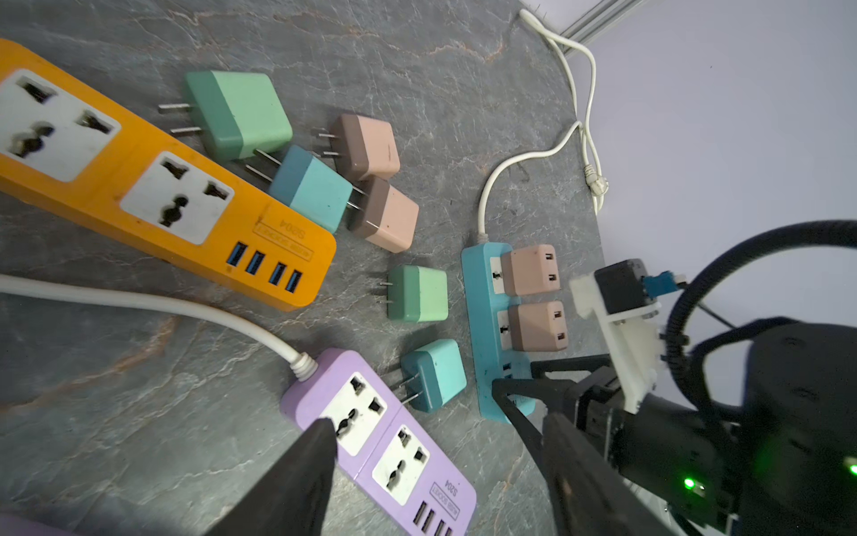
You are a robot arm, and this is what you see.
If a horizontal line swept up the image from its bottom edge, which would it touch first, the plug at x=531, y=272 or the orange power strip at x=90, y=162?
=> The plug
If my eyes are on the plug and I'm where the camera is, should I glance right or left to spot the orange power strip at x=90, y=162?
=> Left
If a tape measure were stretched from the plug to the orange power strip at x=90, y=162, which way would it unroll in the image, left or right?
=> Left
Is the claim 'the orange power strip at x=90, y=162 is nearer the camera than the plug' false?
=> No
